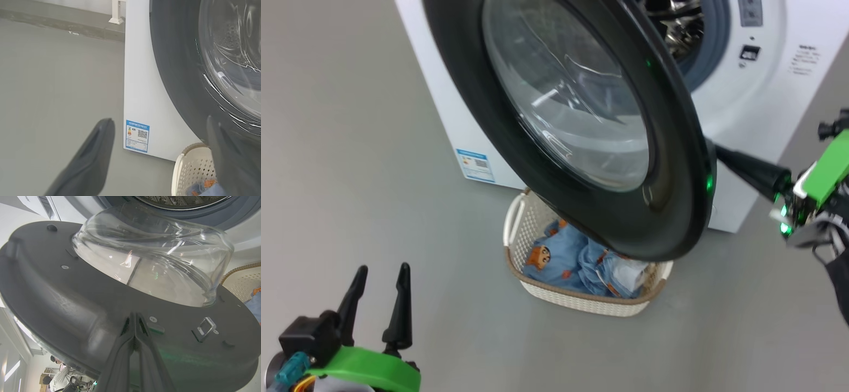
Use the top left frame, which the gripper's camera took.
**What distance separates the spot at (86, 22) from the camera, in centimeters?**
132.8 centimeters

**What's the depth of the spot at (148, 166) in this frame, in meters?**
0.676 meters

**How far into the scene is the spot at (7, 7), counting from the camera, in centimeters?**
140.3 centimeters

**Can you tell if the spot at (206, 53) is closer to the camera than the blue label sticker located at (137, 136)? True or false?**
true

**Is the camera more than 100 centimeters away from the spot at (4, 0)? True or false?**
true

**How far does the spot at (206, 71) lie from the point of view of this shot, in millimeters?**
467 millimeters

